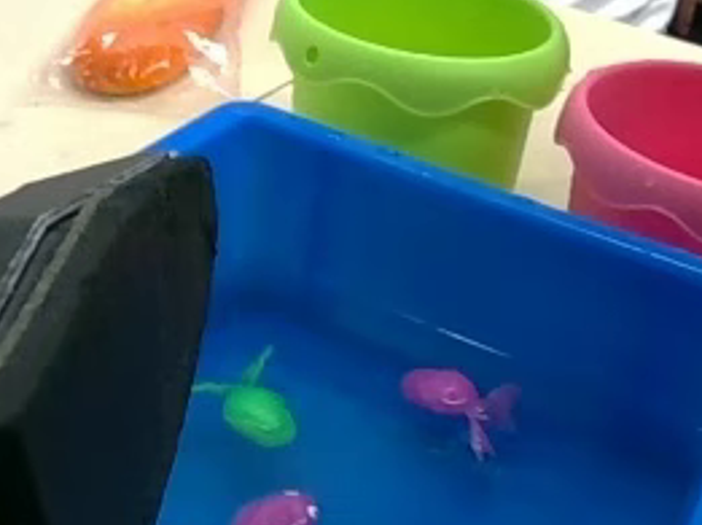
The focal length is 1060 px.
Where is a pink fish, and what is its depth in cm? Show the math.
Pixel: (437, 391)
Opposite edges: (433, 369), (508, 430)
Span in pixels = sqrt((508 - 433)^2 + (430 - 369)^2) = 97 px
True span: about 3.0 cm
Depth = focal length * true span / span in pixels = 1060 * 3.0 / 97 = 32.8 cm
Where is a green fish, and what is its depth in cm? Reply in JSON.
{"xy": [259, 413], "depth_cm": 30.8}
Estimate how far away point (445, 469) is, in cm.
31.3
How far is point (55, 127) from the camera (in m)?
0.476
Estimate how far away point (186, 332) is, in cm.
8.9
